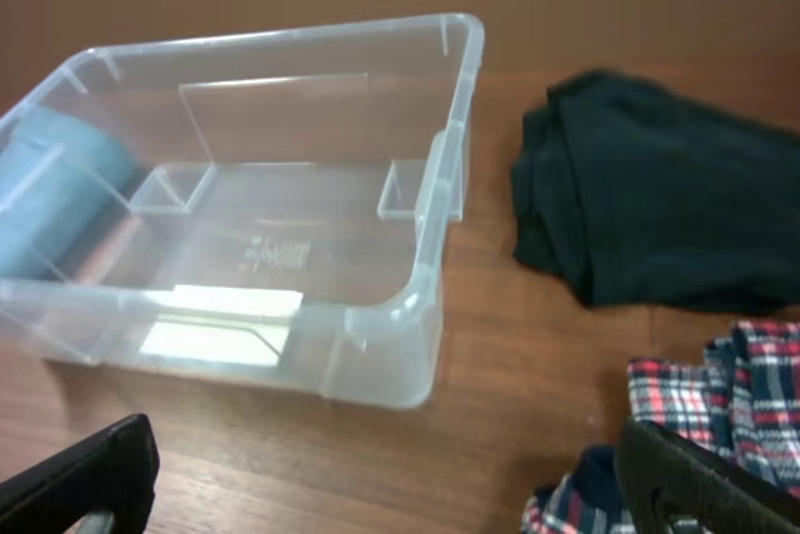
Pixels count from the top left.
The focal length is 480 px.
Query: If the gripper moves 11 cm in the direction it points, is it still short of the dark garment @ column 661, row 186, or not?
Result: Yes
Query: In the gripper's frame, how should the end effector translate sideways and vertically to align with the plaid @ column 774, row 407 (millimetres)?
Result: In gripper coordinates, pointing the fingers straight at the plaid @ column 774, row 407 calls for a shift of 191 mm to the right and 96 mm down.
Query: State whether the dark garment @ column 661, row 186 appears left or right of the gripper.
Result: right
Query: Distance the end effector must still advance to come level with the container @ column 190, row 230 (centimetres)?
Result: 36.2 cm more.
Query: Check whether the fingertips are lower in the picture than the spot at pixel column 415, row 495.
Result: No.
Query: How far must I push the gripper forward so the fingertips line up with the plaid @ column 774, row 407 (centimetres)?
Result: 12.1 cm in the pointing direction.
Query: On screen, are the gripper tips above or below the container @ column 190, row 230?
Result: The gripper tips appear below the container @ column 190, row 230 in the camera image.
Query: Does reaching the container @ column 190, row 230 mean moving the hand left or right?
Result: Confirmed: left.
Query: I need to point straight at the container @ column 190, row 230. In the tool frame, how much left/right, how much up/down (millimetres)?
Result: Go 204 mm to the left and 91 mm down.
